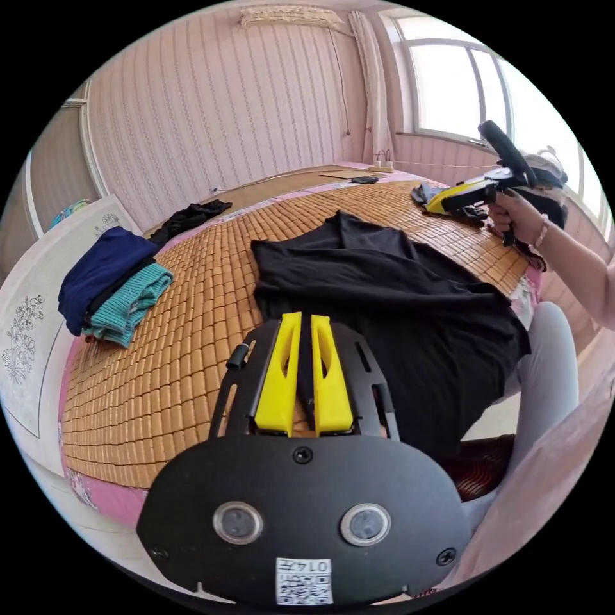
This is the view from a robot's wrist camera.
The distance from the camera to the woven bamboo mat at x=192, y=307 comes out to 34 centimeters.
The distance from the camera to the dark crumpled garment at x=189, y=216 comes out to 76 centimeters.
The distance from the camera to the spot at x=191, y=219 comes out to 73 centimeters.
The distance from the camera to the spot at x=158, y=396 comes out to 21 centimeters.
The distance from the camera to the spot at x=390, y=207 comes out to 54 centimeters.
